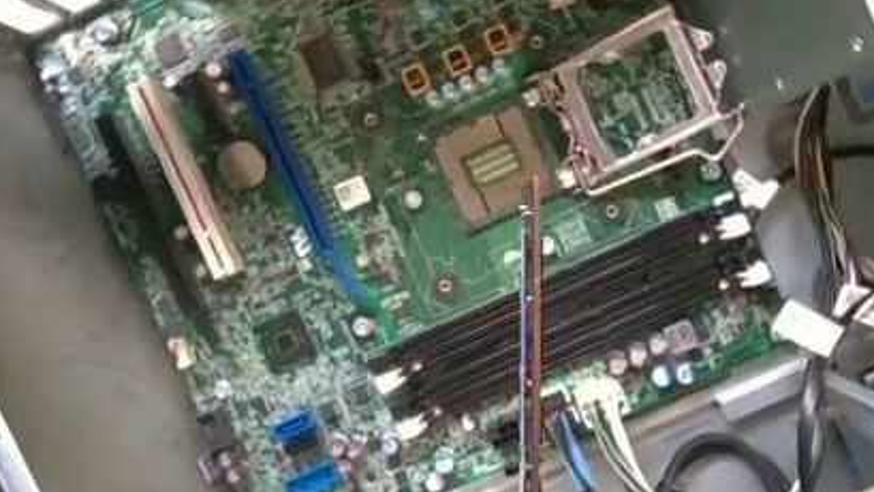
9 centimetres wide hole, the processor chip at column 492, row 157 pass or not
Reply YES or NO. YES
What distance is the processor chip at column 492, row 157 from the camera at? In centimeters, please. 34.7 centimetres
